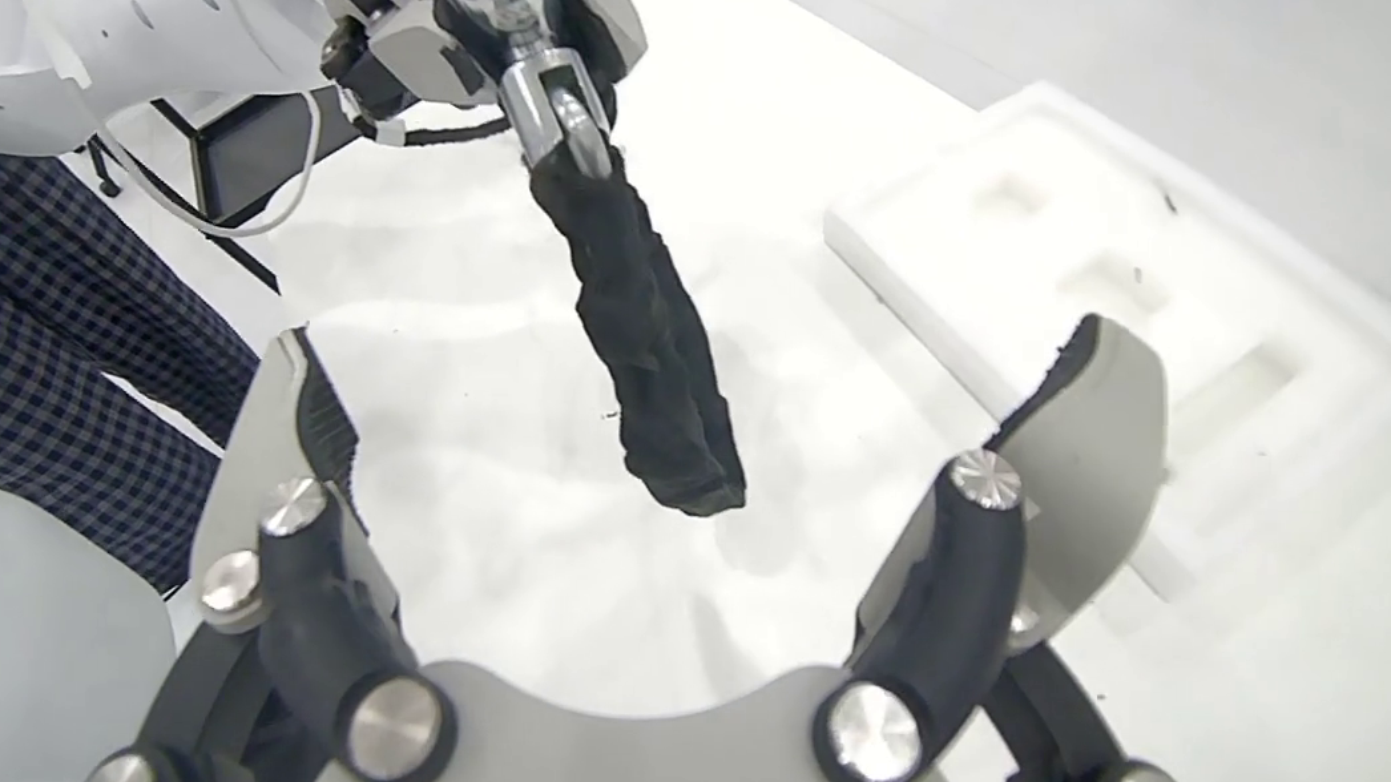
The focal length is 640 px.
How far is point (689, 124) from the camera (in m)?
0.605
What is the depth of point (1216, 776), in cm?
27.3
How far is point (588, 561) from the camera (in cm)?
40.5
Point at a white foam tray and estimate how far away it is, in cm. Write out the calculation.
Position in the image: (1051, 218)
Opposite edges: (975, 130), (1309, 483)
Size in pixels = √((1309 - 975)² + (483 - 130)²) = 486 px
True size ≈ 29.1 cm
Depth = focal length · true size / size in pixels = 640 · 29.1 / 486 = 38.3 cm
